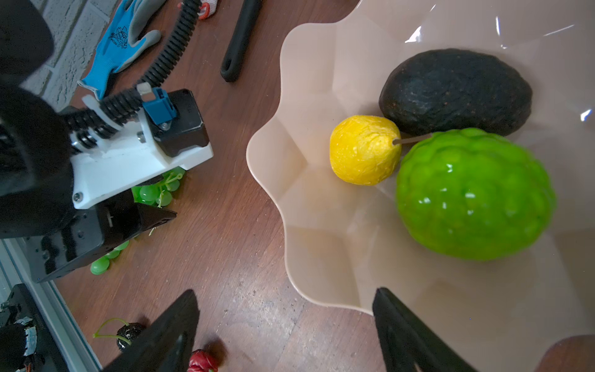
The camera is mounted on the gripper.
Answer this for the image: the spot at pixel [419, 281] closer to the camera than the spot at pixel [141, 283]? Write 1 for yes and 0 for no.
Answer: 1
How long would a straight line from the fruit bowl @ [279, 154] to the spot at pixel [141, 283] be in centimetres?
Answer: 26.0
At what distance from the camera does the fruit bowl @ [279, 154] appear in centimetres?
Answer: 17.5
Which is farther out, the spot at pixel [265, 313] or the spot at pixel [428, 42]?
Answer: spot at pixel [265, 313]
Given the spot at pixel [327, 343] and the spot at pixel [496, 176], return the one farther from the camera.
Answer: spot at pixel [327, 343]
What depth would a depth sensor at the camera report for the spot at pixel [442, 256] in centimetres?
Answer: 15.0
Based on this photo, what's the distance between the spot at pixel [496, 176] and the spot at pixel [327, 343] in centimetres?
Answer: 17.4
